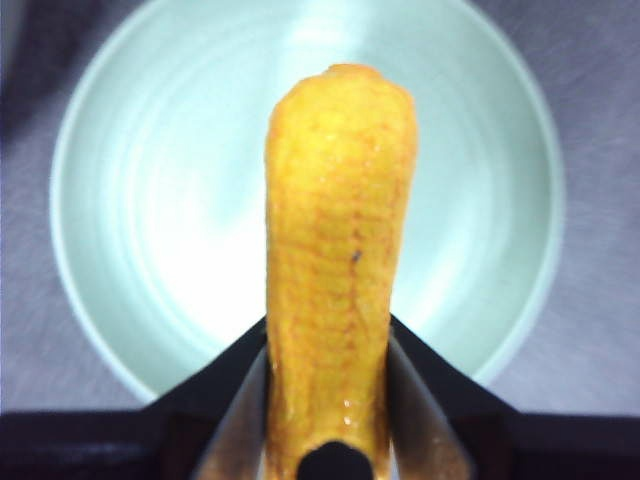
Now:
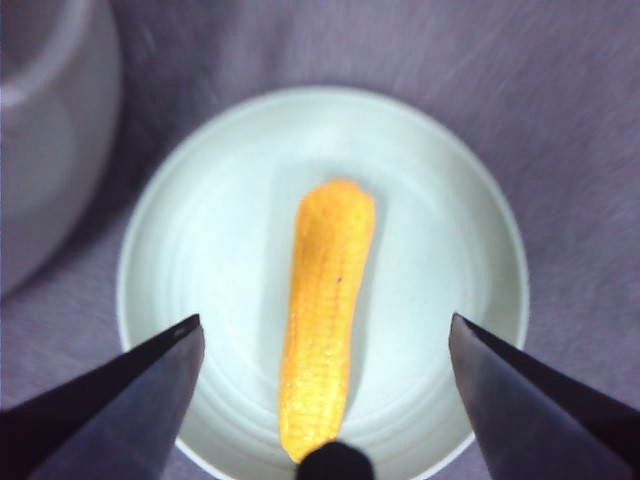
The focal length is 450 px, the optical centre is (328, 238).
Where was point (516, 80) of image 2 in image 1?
out of view
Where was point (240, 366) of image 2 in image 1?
[211, 299]
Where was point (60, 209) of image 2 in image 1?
out of view
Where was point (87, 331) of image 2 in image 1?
[20, 248]
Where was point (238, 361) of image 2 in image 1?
[209, 294]
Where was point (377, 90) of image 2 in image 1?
out of view
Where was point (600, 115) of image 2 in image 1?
out of view
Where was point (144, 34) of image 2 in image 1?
out of view
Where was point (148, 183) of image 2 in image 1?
[84, 58]
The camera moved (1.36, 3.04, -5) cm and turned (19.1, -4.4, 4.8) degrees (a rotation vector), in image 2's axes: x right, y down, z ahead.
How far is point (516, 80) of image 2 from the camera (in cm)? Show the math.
Match in image 1: out of view, so can't triangulate
Depth by eye: about 26.7 cm
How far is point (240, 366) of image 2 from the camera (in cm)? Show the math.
Match in image 1: (211, 299)
Lens distortion: small
Corrected for the turn = (211, 299) rotated by (-19.1, 4.4, -4.8) degrees = (249, 472)
Parallax in y = 472 - 366 = 106 px
Pixels from centre = 472 - 238 = 234 px
Depth = (focal length * move down - pixels from centre * move ahead) / parallax = (450 * 3.04 - 234 * (-5)) / 106 = (1368 - (-1170)) / 106 = 2538 / 106 = 23.9 cm
